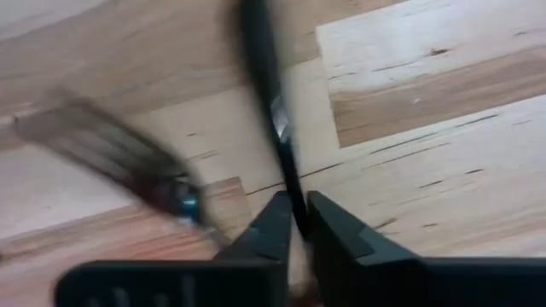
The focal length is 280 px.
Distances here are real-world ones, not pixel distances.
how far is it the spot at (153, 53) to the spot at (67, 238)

Roughly 0.081 m in a straight line.

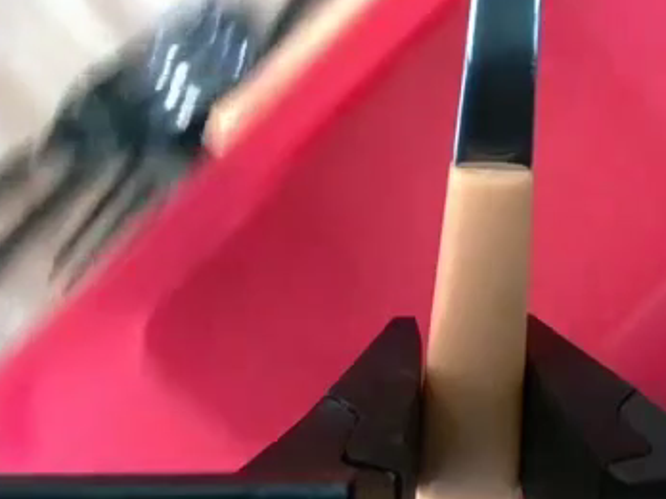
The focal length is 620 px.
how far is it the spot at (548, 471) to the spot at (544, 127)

Roughly 0.134 m in a straight line.

